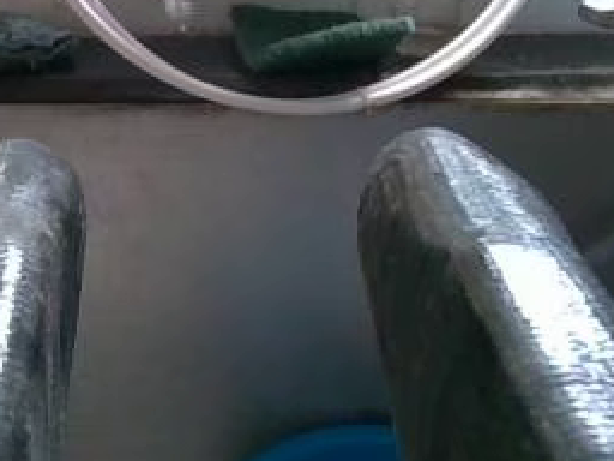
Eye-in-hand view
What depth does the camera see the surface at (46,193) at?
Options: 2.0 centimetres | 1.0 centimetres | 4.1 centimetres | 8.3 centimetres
8.3 centimetres

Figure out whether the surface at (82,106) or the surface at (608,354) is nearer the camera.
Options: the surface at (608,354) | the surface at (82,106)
the surface at (608,354)

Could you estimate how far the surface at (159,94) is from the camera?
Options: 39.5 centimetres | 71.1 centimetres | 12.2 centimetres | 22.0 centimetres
39.5 centimetres

